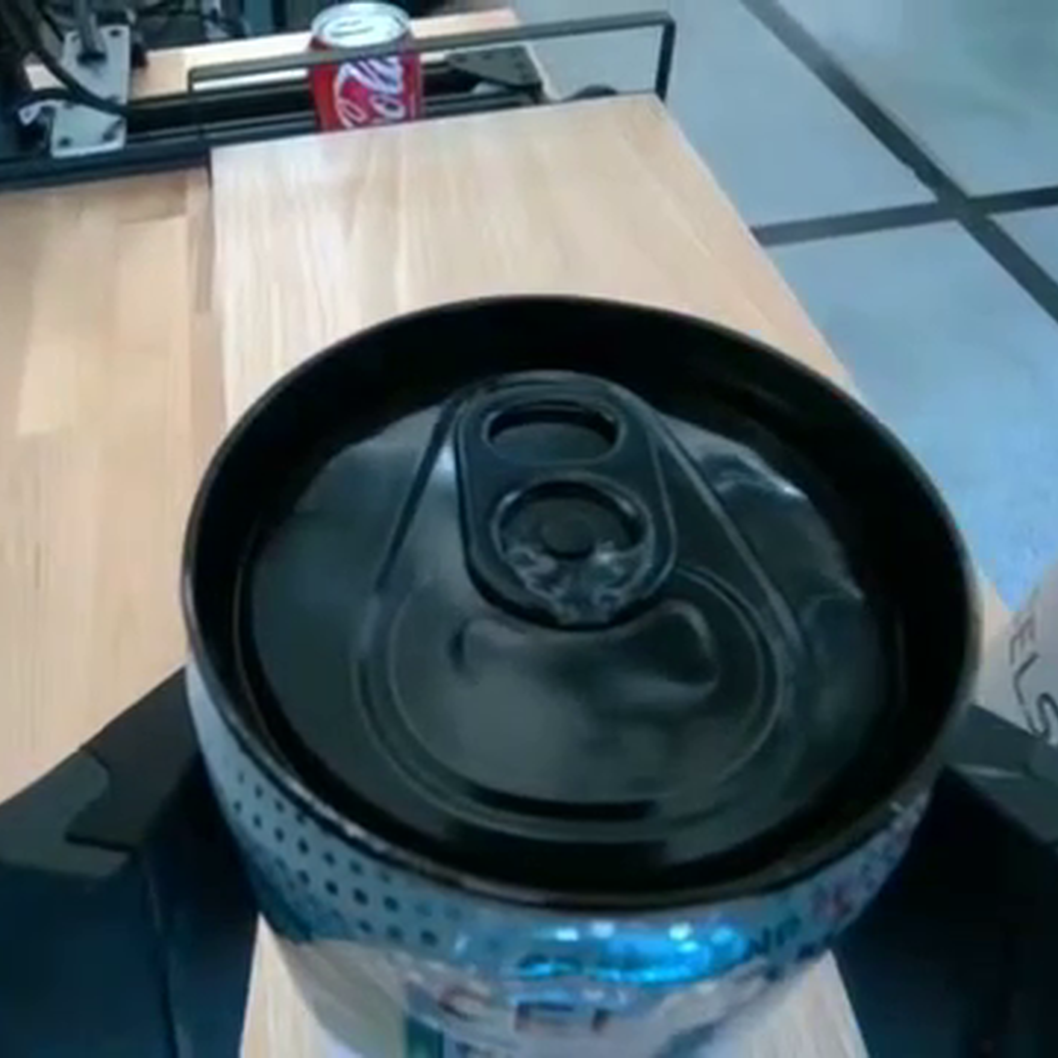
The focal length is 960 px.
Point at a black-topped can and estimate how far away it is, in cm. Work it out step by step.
Position in the image: (580, 598)
Edges: (192, 677), (965, 677)
Size in pixels = 965 − 192 = 773 px
Real size ≈ 5.6 cm
Distance from the camera = focal length × real size ÷ size in pixels = 960 × 5.6 ÷ 773 = 7.0 cm
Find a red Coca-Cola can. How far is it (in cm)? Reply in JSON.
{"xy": [368, 89], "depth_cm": 52.2}
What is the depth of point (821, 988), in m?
0.19
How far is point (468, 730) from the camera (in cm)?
7.0
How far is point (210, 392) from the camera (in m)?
0.53
